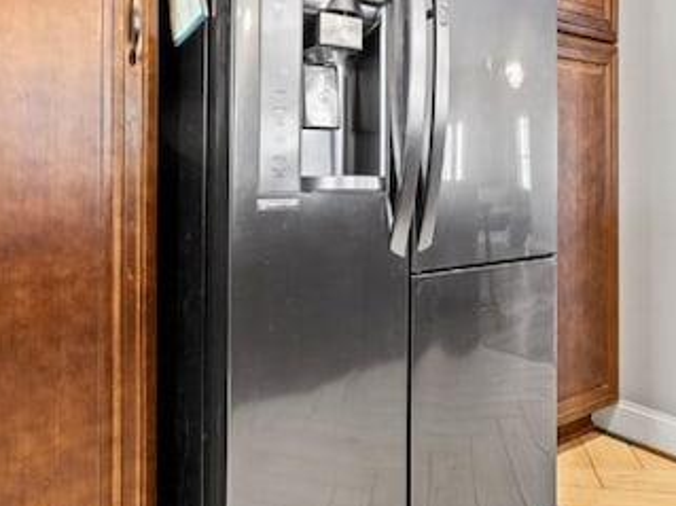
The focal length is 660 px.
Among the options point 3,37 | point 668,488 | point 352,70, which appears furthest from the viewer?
point 668,488

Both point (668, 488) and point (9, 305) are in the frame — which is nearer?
point (9, 305)

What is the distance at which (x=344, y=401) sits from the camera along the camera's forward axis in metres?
1.22

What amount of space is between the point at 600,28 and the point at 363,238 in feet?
4.27

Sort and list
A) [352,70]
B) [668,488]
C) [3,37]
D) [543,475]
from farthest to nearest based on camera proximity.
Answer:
[668,488] > [543,475] > [352,70] > [3,37]

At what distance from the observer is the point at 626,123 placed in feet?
6.85

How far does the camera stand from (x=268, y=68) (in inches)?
42.8

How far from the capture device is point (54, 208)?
111 cm

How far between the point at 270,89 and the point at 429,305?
20.8 inches

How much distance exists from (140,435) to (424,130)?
758 millimetres

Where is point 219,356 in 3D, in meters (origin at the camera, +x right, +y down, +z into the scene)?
(-0.19, 0.17, 1.12)

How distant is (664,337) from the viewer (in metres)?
2.07

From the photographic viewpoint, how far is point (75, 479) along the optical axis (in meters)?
1.19

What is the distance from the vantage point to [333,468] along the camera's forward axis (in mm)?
1224

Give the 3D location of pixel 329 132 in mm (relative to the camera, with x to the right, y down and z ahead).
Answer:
(-15, -232, 1240)

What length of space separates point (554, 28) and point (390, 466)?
1038 millimetres

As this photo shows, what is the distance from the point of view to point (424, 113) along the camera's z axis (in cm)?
119

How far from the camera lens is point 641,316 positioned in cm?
212

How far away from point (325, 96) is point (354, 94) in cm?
8

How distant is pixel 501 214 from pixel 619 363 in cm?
106

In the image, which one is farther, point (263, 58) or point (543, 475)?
point (543, 475)

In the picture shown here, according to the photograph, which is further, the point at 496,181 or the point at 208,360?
the point at 496,181

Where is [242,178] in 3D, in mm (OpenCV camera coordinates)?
(-156, -125, 1087)
